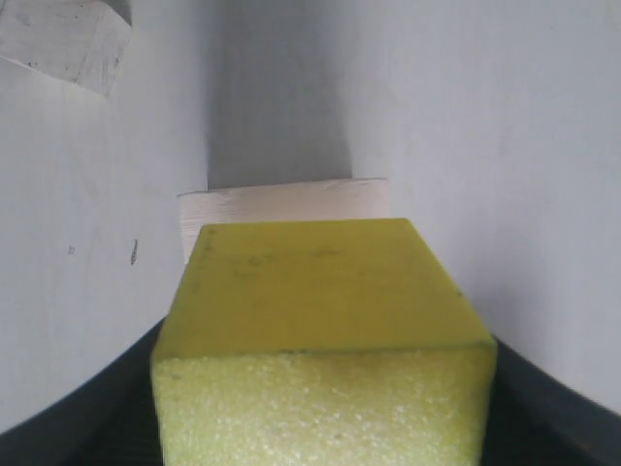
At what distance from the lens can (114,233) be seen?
0.842 ft

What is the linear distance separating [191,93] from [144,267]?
0.097 meters

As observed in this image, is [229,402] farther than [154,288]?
No

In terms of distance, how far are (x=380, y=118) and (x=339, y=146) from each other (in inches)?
1.08

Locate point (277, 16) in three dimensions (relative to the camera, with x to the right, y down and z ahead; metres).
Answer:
(-0.016, -0.105, 0.256)

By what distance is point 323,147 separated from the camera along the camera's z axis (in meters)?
0.262

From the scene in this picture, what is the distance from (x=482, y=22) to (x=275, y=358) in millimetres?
248

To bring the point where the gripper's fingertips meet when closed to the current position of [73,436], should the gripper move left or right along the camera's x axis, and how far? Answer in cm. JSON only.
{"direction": "left", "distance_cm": 3.4}

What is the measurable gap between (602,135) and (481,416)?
248 millimetres

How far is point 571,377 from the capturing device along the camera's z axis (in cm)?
28.2

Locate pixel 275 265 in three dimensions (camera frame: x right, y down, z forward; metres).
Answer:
(-0.007, 0.011, 0.104)

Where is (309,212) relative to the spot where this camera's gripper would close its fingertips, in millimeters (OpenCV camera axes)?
(-2, -34, 60)

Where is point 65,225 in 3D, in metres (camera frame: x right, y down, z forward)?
(-0.129, 0.006, 0.255)

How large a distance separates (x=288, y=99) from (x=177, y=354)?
20.2 centimetres

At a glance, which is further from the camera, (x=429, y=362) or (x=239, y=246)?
(x=239, y=246)

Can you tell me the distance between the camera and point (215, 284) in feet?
0.316

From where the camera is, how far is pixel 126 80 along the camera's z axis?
0.828 feet

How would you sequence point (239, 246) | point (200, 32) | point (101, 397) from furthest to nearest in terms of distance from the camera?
point (200, 32)
point (239, 246)
point (101, 397)

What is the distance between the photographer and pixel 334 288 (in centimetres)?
9.4

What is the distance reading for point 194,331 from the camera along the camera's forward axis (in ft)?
0.267

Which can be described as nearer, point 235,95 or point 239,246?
point 239,246

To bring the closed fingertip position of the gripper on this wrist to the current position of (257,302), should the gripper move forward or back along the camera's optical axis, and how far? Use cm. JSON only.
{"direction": "back", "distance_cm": 3.0}

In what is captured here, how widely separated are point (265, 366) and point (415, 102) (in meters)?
0.216

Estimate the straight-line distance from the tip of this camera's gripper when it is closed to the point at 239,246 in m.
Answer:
0.032

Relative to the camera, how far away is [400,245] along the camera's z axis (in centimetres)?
11.5

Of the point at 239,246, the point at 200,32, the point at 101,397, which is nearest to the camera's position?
the point at 101,397

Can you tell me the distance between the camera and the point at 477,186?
270mm
